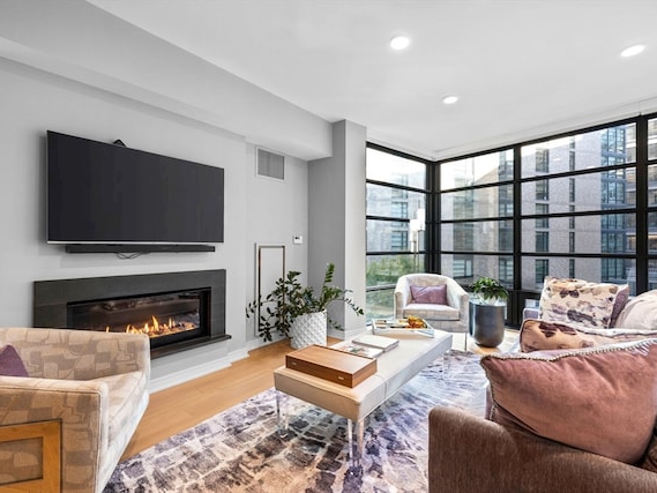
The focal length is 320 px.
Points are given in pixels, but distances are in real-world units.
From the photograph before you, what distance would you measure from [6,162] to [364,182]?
333 centimetres

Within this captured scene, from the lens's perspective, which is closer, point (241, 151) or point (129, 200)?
point (129, 200)

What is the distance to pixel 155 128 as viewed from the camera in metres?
2.84

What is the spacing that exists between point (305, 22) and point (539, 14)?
5.33 ft

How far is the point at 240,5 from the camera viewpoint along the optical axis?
217cm

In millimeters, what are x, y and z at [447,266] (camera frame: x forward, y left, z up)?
(5330, -2021, -330)

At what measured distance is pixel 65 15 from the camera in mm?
2147

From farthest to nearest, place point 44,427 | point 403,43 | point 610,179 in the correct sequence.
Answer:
point 610,179 → point 403,43 → point 44,427

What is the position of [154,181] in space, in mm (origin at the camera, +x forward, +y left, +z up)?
(2761, 1449, 541)

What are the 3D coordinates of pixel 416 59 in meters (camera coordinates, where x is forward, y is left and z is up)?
(2.71, -0.76, 1.60)

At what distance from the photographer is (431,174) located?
217 inches

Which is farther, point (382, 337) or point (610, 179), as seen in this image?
point (610, 179)

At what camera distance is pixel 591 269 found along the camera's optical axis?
387 cm

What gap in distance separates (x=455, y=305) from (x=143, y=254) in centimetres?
335

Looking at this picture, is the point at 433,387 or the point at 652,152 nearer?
the point at 433,387

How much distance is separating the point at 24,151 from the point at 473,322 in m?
4.37

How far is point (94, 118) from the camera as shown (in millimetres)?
2515

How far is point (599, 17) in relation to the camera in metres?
2.14

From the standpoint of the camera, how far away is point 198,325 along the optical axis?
3232mm

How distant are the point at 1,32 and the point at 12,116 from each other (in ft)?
1.57

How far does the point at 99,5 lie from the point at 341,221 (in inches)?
111

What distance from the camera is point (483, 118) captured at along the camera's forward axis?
3.91 m

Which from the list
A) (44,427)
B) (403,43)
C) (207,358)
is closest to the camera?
(44,427)
